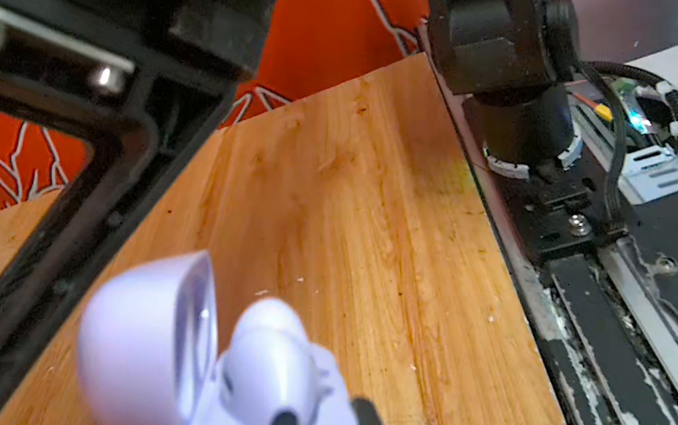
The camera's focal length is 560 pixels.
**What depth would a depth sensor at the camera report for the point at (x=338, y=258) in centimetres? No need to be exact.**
46 centimetres

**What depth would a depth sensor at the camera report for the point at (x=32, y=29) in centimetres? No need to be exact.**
9 centimetres

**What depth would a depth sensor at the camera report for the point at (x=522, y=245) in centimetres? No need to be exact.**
40 centimetres

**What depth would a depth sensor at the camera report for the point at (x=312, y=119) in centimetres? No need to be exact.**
63 centimetres

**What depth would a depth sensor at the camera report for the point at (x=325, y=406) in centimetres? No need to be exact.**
8 centimetres

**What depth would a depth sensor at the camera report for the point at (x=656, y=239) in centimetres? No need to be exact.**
37 centimetres

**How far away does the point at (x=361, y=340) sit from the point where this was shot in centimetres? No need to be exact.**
39 centimetres

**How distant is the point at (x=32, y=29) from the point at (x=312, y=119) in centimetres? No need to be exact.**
55 centimetres

